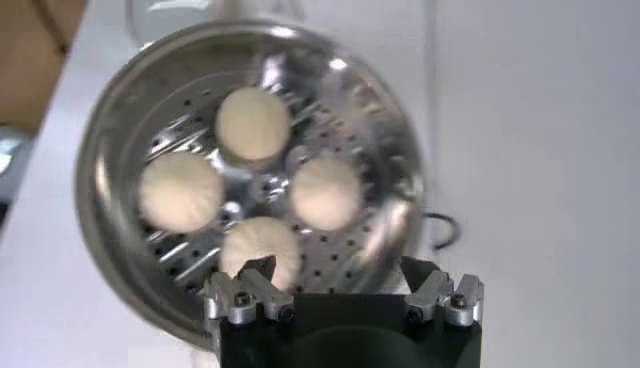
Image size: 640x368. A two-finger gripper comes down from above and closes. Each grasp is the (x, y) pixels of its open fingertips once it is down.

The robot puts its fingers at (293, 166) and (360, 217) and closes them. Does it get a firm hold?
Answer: Yes

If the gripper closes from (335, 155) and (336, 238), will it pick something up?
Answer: Yes

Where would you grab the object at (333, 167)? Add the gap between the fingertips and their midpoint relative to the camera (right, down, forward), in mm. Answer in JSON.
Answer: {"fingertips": [[294, 164], [354, 226]], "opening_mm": 90, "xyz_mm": [1, 10, 343]}

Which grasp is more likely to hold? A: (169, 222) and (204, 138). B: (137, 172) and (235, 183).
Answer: B

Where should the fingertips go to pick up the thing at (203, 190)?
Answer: [[177, 241], [192, 149]]

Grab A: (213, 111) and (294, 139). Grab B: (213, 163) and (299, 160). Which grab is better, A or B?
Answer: A

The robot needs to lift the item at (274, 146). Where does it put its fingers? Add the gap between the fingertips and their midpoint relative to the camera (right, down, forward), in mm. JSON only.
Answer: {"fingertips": [[210, 120], [296, 133]], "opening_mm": 90, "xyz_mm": [-73, -61, 346]}

